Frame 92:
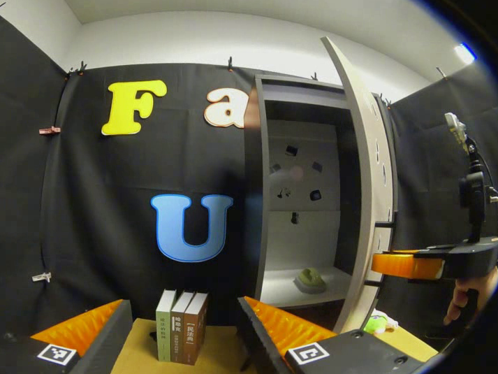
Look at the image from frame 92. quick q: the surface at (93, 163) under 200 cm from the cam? yep
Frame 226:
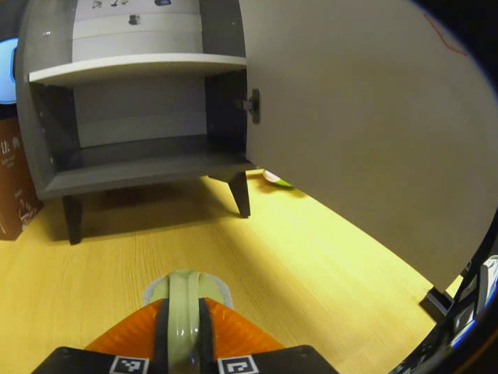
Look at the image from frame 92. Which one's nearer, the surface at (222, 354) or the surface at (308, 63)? the surface at (222, 354)
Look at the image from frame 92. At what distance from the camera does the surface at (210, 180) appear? 88.2 cm
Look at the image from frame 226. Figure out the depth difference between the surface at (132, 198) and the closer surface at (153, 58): 21.1 cm
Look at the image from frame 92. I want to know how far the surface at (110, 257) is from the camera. 71.9 cm
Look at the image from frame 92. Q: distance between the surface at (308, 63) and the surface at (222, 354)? 155.8 cm
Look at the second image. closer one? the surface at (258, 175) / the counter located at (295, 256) the counter located at (295, 256)
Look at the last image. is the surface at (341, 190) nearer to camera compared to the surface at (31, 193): yep
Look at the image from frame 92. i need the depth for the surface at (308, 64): 103.9 cm
